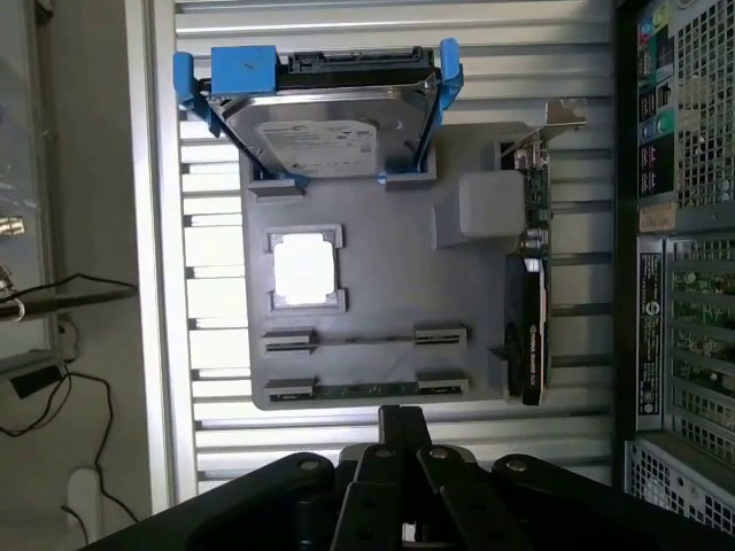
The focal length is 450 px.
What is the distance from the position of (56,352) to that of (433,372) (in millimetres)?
1100

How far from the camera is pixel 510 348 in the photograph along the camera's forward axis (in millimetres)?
299

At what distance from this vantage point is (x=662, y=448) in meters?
0.302

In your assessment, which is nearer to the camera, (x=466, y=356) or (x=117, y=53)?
(x=466, y=356)

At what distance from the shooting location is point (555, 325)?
34.6 cm

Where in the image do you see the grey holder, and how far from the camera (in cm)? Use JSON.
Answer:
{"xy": [379, 299], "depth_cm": 33.7}

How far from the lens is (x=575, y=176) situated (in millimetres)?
341

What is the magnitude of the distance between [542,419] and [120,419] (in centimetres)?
121.5

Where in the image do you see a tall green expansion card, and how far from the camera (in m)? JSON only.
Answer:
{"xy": [535, 287], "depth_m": 0.263}

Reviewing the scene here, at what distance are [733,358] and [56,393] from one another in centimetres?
145.5

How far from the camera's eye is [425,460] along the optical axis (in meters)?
0.105

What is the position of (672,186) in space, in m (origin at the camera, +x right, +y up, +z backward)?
(0.195, 0.060, -0.286)

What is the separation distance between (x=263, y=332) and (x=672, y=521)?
291mm

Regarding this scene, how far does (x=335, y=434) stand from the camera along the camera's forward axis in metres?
0.349

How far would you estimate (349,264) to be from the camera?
13.26 inches

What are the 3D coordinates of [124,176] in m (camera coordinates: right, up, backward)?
(-0.624, 0.270, -1.157)

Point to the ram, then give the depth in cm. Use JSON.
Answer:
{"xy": [365, 390], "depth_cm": 33.8}

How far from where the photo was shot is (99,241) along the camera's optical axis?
116.6 cm

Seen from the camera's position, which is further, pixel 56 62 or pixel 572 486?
pixel 56 62

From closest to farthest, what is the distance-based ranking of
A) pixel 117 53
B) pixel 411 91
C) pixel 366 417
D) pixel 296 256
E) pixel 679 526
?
pixel 679 526
pixel 411 91
pixel 296 256
pixel 366 417
pixel 117 53

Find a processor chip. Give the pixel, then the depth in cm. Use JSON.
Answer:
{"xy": [306, 271], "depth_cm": 32.4}
